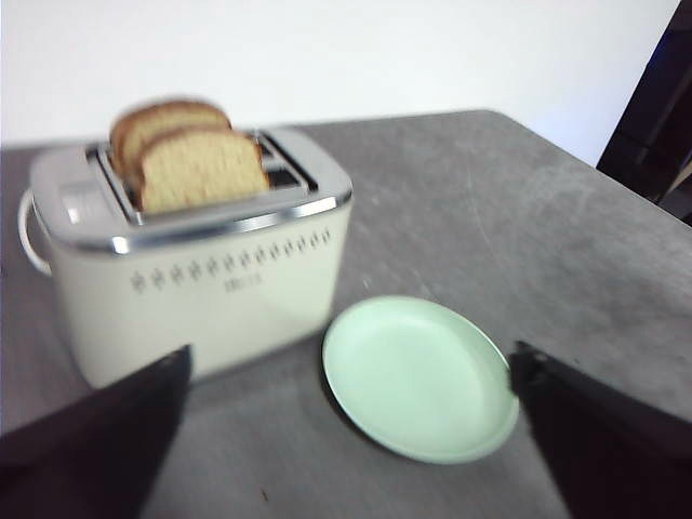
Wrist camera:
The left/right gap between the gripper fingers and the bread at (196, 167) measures 12.3 centimeters left.
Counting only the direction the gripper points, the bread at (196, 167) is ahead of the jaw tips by 27.0 centimeters.
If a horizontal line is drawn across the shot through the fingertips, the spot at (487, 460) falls below it.
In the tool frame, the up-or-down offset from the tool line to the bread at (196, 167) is 0.5 centimeters up.
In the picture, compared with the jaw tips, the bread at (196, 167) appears higher.
